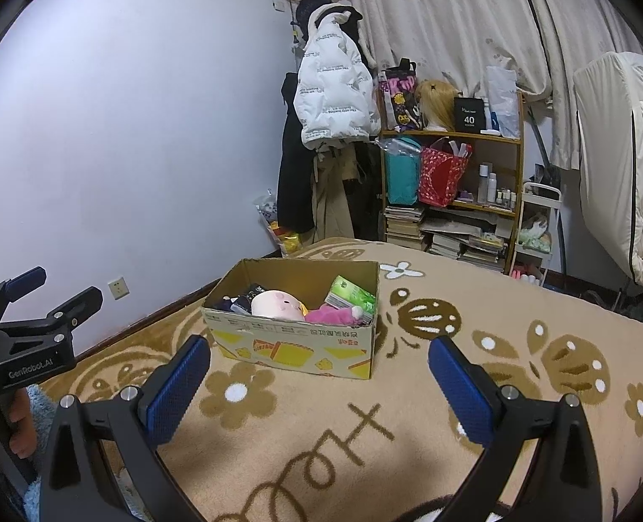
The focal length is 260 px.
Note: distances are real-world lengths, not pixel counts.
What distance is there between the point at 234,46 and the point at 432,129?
3.782 ft

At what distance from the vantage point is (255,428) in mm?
278

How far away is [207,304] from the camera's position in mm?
361

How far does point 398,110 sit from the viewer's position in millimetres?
1040

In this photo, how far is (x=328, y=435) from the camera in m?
0.268

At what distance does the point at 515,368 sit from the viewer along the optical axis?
0.293 meters

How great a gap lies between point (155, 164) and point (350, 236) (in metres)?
1.062

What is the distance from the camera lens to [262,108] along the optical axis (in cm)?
127.1

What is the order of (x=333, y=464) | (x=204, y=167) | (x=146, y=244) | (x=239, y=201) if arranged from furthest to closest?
1. (x=239, y=201)
2. (x=204, y=167)
3. (x=146, y=244)
4. (x=333, y=464)

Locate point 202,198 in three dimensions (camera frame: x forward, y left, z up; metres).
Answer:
(1.186, 0.599, 0.316)

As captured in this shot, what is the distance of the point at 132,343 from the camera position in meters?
0.424

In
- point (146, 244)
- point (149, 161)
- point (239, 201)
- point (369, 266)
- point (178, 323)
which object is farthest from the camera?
point (239, 201)

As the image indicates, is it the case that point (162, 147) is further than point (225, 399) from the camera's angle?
Yes

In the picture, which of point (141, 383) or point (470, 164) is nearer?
point (141, 383)

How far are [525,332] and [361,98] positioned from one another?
1.037m

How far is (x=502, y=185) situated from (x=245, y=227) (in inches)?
55.81

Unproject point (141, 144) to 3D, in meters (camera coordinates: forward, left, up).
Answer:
(0.878, 0.813, 0.528)

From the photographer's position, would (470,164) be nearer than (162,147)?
No

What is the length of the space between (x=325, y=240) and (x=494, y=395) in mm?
794

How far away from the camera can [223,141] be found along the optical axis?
3.860 ft

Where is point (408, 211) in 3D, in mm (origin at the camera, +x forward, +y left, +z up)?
(1221, -431, 243)

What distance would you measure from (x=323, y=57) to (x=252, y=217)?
0.942 m

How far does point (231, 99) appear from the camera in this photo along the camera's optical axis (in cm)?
112.7
